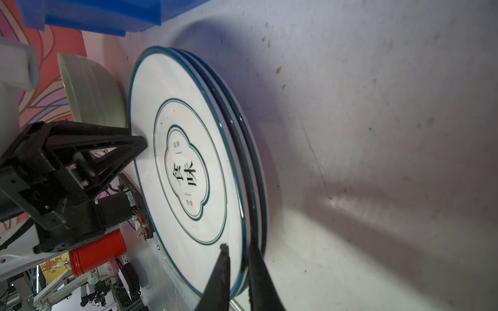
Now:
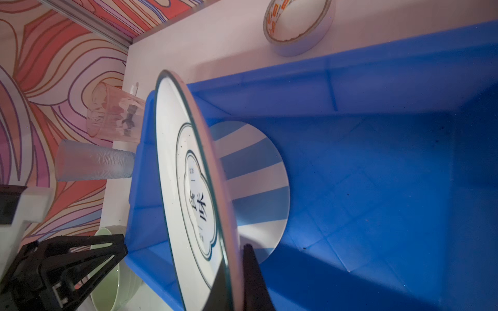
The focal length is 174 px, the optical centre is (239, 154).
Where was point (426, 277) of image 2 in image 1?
out of view
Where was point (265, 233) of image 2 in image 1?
out of view
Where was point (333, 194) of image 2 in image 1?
out of view
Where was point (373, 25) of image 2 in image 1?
out of view
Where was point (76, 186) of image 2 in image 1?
[56, 55]
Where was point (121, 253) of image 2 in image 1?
moved
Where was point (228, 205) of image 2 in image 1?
moved
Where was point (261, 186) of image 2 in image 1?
out of view
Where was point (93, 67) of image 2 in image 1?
out of view
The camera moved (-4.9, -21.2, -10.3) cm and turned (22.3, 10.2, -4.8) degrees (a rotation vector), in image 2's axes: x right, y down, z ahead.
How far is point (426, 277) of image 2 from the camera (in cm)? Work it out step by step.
In image 1: out of view, so can't triangulate
Depth by eye ≈ 15.0 cm
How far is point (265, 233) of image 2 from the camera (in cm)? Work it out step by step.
In image 1: out of view, so can't triangulate
Depth by eye ≈ 22.0 cm
